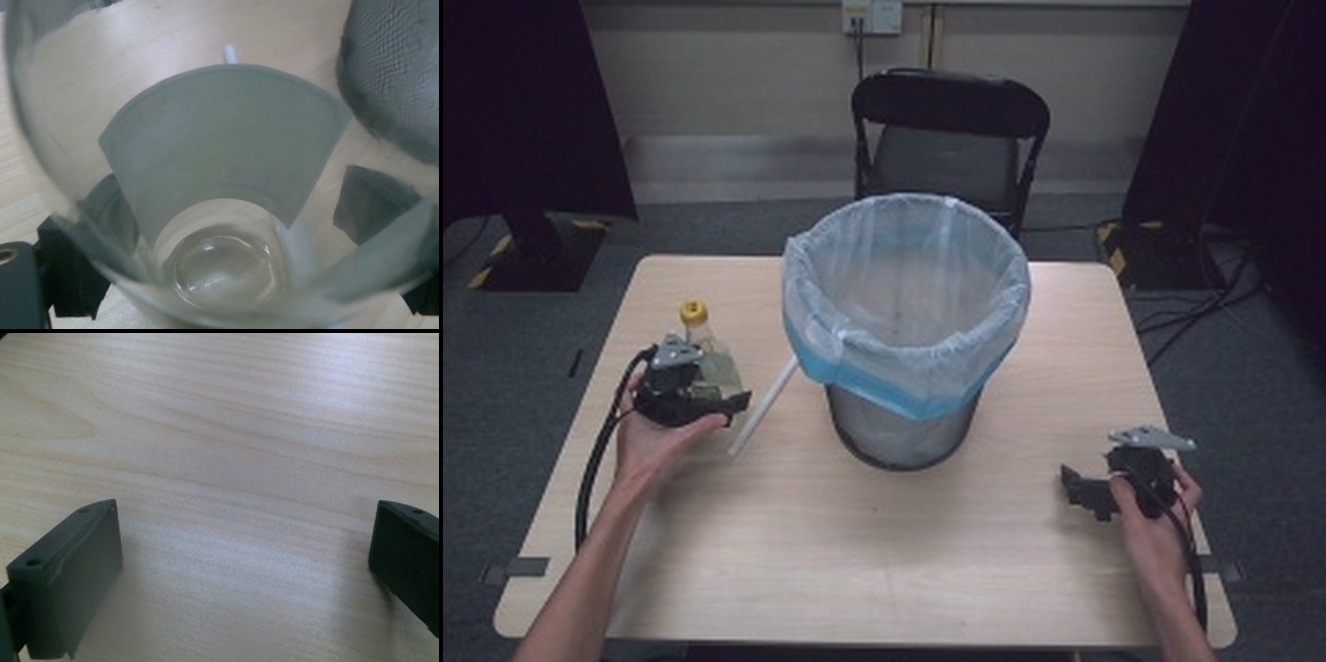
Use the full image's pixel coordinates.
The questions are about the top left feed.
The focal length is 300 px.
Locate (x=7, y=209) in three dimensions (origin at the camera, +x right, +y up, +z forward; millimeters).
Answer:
(-117, -25, 160)

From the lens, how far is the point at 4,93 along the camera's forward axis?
0.697 ft

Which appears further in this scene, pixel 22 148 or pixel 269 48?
pixel 269 48

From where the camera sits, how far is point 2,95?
212 mm

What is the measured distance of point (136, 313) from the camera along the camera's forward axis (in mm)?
121

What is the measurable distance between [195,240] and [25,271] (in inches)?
3.98

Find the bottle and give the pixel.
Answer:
(217, 137)

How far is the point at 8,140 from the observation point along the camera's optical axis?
188 millimetres

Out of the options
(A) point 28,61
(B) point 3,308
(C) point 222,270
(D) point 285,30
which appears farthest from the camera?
(D) point 285,30

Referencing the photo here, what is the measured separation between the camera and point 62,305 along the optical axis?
0.217 ft

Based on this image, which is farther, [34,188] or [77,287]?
[34,188]

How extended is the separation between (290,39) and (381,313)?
221mm

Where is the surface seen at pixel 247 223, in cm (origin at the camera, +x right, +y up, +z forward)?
(1.5, -3.2, 16.2)

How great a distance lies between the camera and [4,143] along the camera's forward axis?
186 mm

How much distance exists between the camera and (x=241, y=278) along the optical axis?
0.428 ft

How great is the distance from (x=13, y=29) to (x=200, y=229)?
0.816ft

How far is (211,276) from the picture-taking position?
0.132 metres
